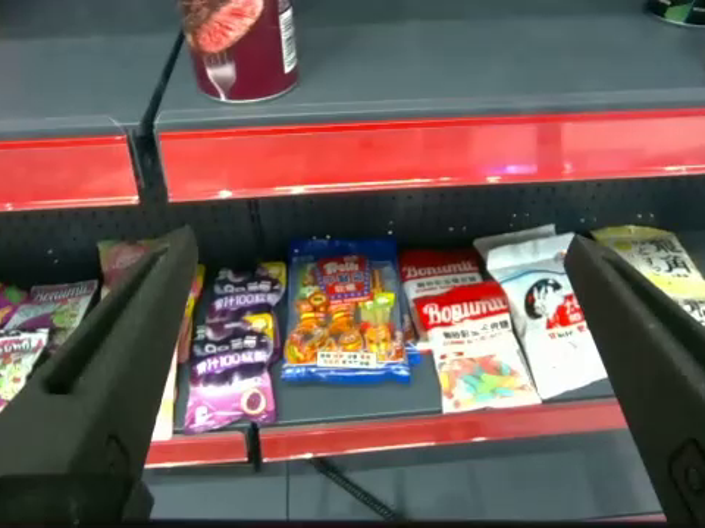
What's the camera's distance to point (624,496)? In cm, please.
Around 88.9cm
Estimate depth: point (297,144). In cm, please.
Around 27.0cm
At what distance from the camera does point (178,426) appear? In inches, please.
Around 21.8in
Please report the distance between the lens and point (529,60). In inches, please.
Around 12.8in
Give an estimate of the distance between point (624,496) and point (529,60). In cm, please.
Around 89.9cm
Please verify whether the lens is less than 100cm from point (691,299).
Yes
